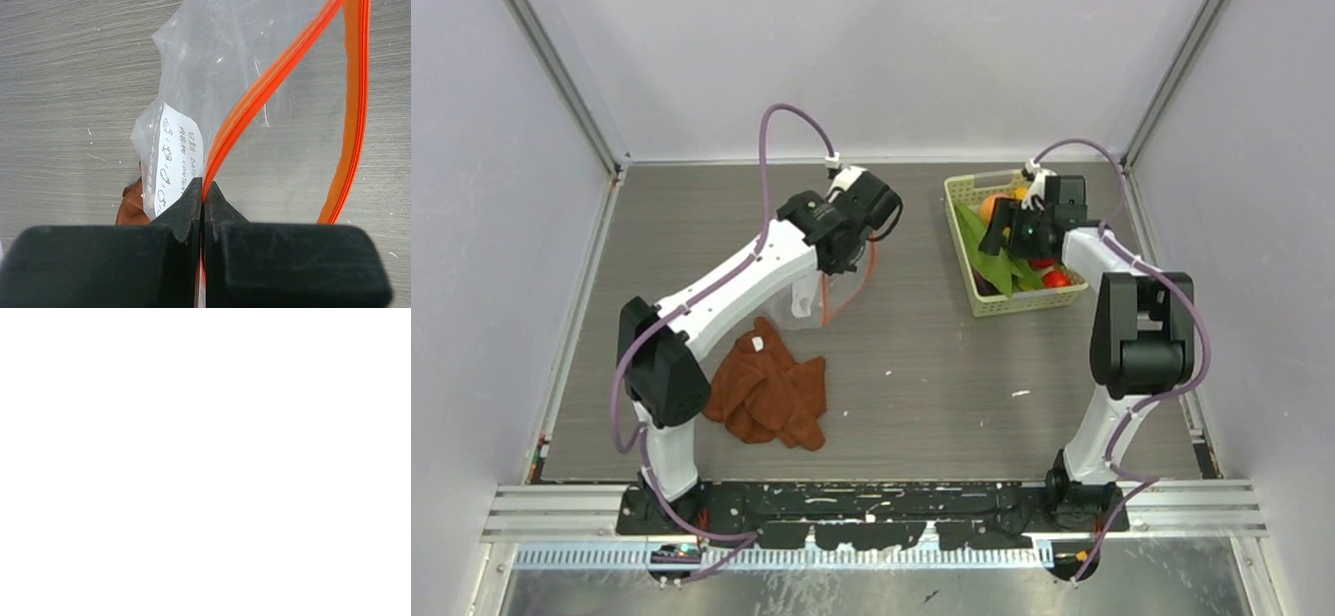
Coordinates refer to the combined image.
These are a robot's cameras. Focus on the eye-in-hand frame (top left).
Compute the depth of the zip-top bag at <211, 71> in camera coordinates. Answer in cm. 31.7 cm.
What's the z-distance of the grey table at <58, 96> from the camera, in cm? 38.4 cm.
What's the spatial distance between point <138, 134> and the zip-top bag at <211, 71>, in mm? 130 mm.
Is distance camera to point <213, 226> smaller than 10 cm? Yes.
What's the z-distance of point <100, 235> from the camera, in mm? 34 mm.
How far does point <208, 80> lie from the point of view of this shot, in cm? 32.1 cm.
